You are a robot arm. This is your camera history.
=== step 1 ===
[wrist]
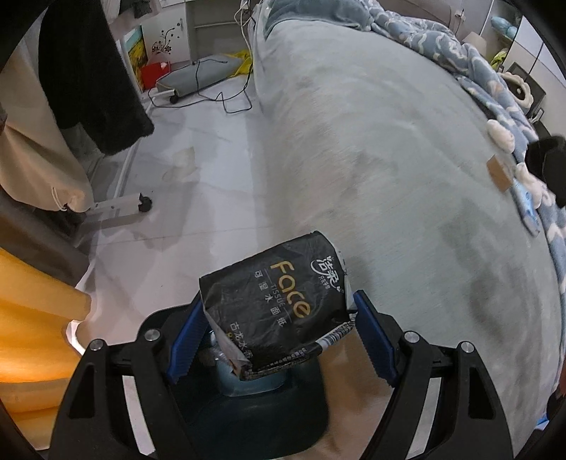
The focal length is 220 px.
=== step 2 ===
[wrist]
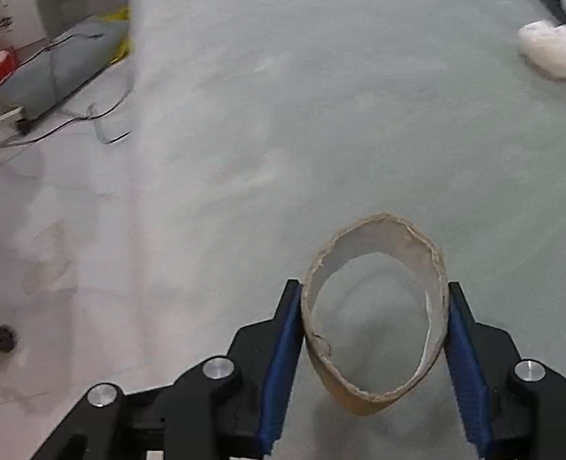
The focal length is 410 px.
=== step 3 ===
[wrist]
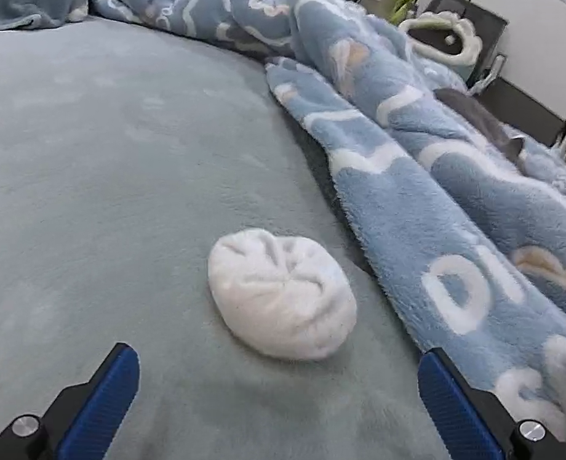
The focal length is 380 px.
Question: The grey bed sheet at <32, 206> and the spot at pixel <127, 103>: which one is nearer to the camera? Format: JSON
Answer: {"value": "grey bed sheet at <32, 206>"}

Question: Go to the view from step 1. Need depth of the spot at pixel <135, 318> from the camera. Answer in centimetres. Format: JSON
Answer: {"value_cm": 45.3}

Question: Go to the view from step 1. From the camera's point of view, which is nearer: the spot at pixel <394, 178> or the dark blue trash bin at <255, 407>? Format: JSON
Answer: {"value": "spot at pixel <394, 178>"}

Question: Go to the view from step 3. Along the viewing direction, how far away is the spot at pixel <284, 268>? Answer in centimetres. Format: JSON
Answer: {"value_cm": 15.4}

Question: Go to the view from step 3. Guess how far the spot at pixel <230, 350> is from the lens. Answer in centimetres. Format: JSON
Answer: {"value_cm": 15.8}

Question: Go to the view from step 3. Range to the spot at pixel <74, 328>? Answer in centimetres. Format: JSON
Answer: {"value_cm": 13.7}

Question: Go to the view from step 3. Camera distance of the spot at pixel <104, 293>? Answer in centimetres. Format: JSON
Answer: {"value_cm": 15.7}

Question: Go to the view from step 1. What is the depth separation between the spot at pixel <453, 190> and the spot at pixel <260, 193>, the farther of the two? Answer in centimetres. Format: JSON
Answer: {"value_cm": 50.4}

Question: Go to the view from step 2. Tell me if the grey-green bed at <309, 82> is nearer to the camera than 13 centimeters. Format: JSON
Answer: {"value": false}

